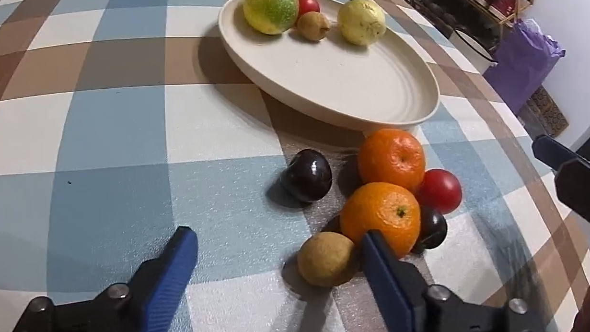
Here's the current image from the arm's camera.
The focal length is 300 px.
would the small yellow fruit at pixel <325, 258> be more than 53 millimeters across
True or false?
false
